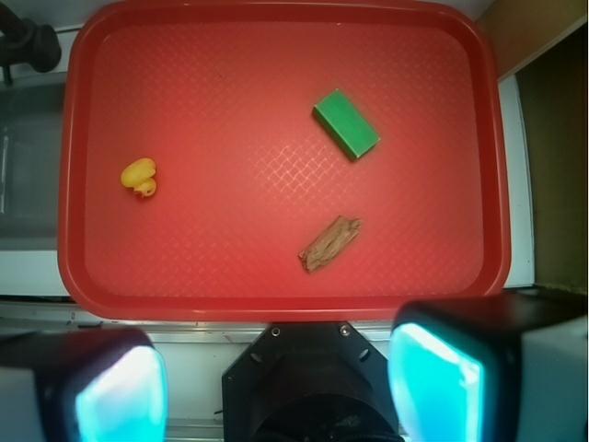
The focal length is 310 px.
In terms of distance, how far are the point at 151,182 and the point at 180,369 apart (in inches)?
7.25

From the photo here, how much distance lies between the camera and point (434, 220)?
30.1cm

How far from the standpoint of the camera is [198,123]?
0.988 feet

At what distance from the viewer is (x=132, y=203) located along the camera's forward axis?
0.966 ft

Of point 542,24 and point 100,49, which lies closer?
point 542,24

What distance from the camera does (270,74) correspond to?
30.6cm

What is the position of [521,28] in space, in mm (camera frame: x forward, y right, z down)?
(254, 228, -187)

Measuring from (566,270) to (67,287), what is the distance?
0.48 m

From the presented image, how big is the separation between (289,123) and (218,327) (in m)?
0.21

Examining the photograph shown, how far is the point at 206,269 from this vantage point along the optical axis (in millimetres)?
292

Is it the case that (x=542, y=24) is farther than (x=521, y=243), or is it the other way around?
(x=521, y=243)

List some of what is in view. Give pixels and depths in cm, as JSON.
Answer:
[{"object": "red tray", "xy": [277, 305], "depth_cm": 28.1}, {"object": "green block", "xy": [347, 124], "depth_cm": 29.3}, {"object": "yellow duck", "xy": [139, 176], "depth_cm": 28.0}]

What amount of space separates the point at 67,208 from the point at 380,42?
357mm

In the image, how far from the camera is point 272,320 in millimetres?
276

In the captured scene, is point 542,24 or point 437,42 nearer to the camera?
point 542,24

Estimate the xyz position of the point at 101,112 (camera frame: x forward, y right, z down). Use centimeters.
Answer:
(29.9, -18.2, -11.5)

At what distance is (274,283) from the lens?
293 mm

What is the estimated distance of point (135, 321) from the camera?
29.0 centimetres
